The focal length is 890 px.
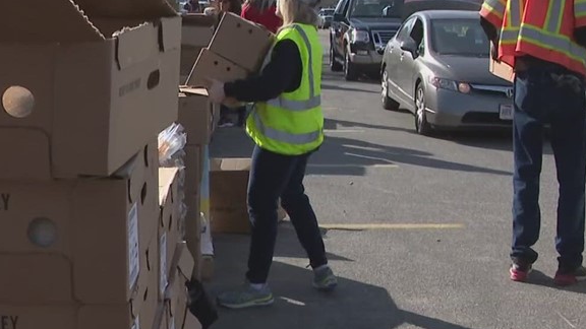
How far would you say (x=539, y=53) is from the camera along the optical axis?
16.8 ft

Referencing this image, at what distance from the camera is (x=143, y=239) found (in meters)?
2.15

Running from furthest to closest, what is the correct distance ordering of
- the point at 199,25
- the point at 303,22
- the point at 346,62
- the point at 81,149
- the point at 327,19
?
the point at 327,19 > the point at 346,62 > the point at 199,25 > the point at 303,22 > the point at 81,149

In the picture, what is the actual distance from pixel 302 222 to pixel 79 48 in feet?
11.4

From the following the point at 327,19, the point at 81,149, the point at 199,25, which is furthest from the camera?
the point at 327,19

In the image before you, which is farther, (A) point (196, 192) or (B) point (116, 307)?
(A) point (196, 192)

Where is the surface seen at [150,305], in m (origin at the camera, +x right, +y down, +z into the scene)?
(-0.36, 0.36, 2.30)

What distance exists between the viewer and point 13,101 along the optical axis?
1.76 m

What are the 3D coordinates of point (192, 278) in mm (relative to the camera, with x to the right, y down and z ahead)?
(-476, 543, 4282)

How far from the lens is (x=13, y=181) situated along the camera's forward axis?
1805mm

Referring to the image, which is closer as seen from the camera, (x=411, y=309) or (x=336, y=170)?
(x=411, y=309)

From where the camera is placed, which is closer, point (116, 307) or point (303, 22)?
point (116, 307)

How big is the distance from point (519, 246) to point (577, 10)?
4.72ft

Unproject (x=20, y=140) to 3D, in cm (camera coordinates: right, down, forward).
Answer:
(-54, -5, 177)

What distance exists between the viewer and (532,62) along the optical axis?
5.19 meters

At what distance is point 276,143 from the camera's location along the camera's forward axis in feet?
15.5

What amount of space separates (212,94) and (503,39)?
187cm

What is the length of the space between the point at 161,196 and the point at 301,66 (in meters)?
2.04

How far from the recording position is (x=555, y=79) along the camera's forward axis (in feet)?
16.9

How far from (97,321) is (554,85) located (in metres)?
3.88

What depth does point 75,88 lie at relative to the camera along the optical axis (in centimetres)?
173

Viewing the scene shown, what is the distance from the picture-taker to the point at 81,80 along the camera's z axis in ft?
5.66

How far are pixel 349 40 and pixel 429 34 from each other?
7.64 metres
